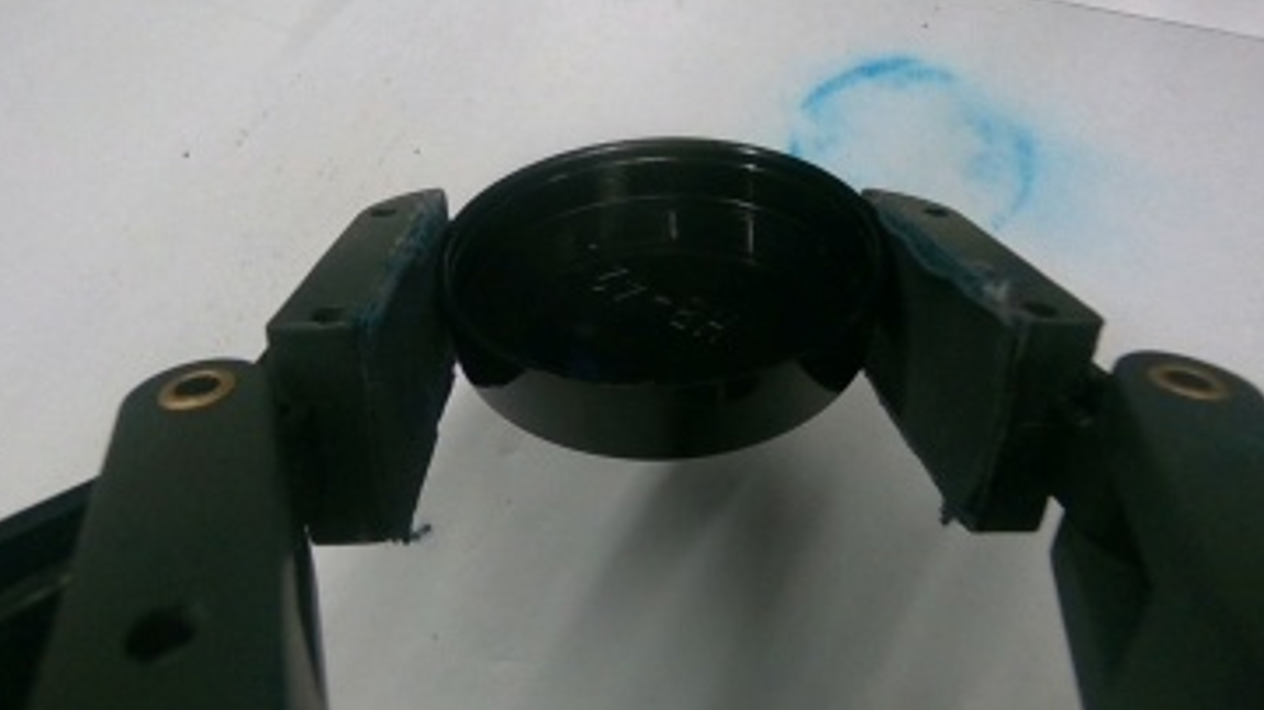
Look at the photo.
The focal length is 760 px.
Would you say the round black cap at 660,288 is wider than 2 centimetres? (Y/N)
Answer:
Y
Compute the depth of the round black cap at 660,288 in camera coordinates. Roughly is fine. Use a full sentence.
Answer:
The round black cap at 660,288 sits 0.09 metres from the camera.
